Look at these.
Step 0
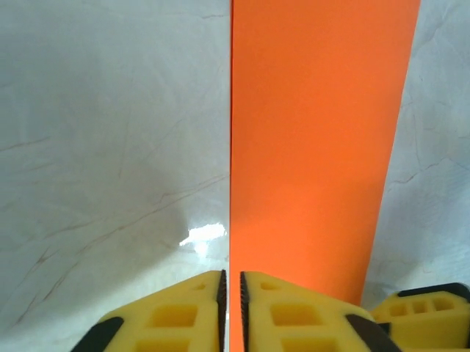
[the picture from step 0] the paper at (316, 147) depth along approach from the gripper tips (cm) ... 5
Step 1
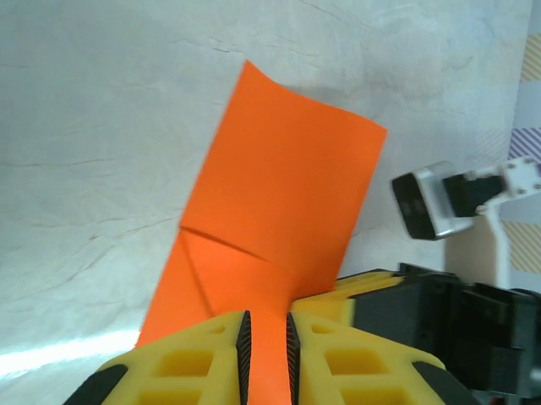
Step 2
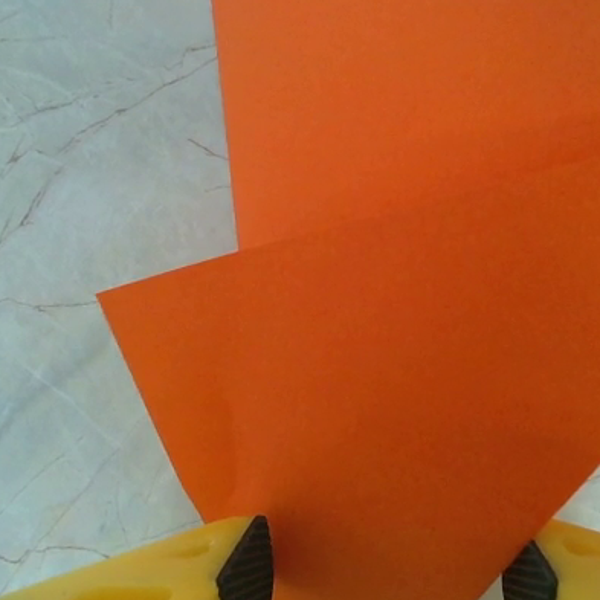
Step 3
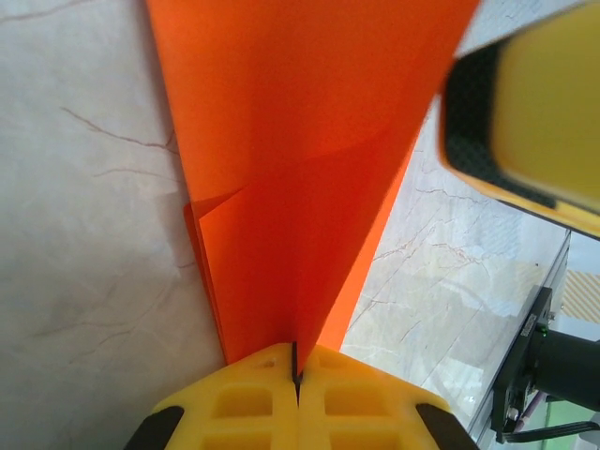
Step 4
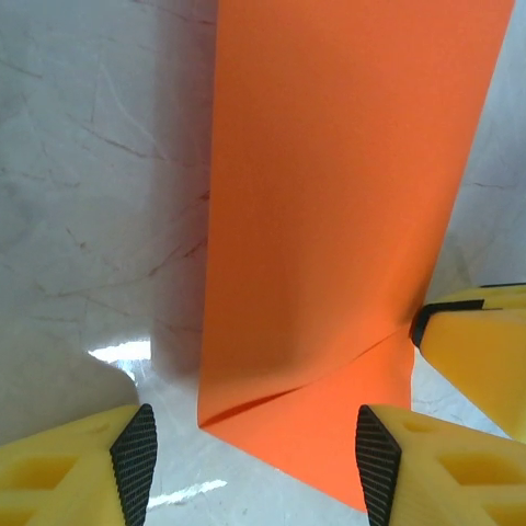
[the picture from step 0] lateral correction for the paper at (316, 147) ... right
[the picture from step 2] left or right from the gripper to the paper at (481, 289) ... right
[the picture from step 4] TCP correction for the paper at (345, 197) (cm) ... right: 2 / up: 4
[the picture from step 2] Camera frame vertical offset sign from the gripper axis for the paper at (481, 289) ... up
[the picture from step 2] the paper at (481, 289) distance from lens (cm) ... 9
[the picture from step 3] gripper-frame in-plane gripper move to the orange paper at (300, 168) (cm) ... right: 0 / up: 5
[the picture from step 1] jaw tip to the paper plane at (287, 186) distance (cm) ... 12
